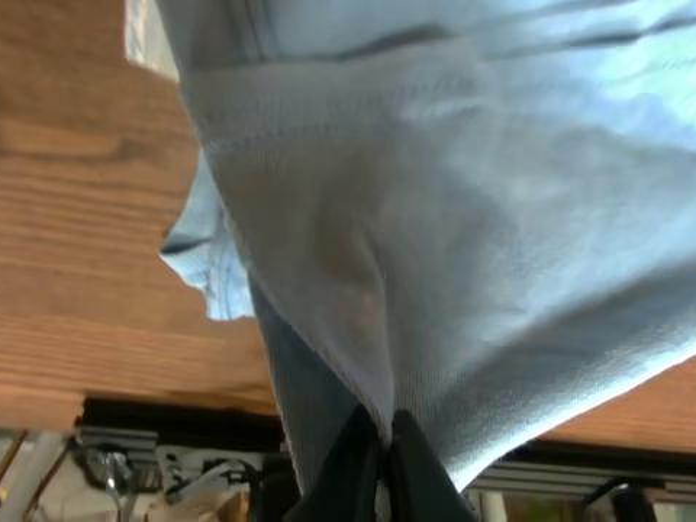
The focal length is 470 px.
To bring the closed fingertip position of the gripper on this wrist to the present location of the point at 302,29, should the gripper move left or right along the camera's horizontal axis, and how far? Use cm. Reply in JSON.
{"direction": "left", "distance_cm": 2.1}

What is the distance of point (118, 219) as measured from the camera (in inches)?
8.20

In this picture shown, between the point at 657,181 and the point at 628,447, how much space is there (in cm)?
25.4

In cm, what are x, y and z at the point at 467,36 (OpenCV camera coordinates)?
(3.8, -7.1, 14.6)

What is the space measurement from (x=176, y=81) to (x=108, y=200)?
0.067m

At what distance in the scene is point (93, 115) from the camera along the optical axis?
0.173 metres

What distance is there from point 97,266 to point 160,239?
0.128 ft

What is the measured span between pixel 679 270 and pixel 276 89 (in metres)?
0.190

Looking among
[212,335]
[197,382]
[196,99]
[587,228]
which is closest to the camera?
[196,99]

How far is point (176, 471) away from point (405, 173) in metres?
0.282

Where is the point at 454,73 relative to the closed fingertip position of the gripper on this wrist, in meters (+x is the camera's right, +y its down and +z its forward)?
(0.029, -0.097, 0.060)

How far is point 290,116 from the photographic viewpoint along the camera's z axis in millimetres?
164

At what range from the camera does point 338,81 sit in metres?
0.158

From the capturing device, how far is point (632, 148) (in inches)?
6.78

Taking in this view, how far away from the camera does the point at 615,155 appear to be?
174 mm

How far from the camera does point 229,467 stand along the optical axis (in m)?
0.332

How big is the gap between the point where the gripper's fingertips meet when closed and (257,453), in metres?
0.239

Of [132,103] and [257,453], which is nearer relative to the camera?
[132,103]

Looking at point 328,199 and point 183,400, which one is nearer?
point 328,199

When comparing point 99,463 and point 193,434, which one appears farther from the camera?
point 99,463

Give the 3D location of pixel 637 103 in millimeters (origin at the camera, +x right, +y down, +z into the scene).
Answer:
(104, -57, 160)

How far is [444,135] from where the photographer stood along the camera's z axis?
6.64 inches

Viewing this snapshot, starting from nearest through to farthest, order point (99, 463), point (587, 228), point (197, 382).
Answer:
point (587, 228) → point (197, 382) → point (99, 463)

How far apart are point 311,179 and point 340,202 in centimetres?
1.3

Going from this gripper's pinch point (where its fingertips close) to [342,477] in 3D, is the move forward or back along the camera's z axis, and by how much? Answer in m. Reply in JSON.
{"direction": "back", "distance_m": 0.031}

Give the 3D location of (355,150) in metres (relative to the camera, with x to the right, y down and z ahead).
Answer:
(0.003, -0.040, 0.170)

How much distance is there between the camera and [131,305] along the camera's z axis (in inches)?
9.80
